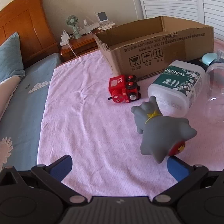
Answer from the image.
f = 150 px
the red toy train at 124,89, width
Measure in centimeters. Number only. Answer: 5
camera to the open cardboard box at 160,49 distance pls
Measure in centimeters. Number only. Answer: 24
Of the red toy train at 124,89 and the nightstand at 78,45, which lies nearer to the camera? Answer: red toy train
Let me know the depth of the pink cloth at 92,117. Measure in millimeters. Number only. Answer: 240
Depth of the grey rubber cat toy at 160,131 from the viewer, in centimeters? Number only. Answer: 13
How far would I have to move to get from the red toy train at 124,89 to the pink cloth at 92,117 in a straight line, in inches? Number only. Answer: 3
